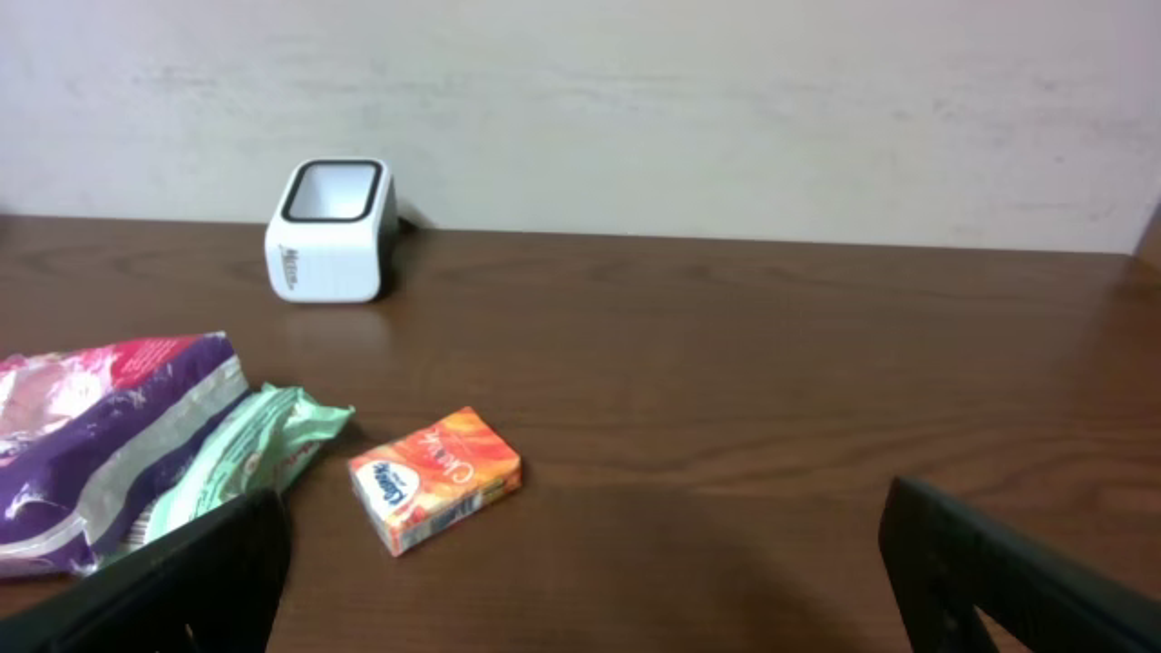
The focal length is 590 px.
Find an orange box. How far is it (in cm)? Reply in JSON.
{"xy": [436, 476], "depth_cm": 28.7}
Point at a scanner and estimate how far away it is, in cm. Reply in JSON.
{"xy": [331, 229], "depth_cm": 45.8}
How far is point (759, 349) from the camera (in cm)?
43.8
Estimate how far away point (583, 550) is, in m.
0.283
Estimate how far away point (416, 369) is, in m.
0.407
